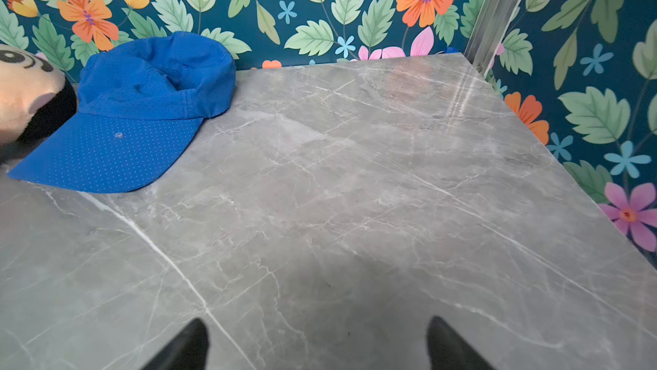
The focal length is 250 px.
what correction lines the end effector up with the blue cap at (148, 101)? horizontal and vertical
=> left by 0.173m / up by 0.043m
How far is the blue cap at (148, 101) beyond where the jaws currently end, along the gripper axis?
=> 0.217m
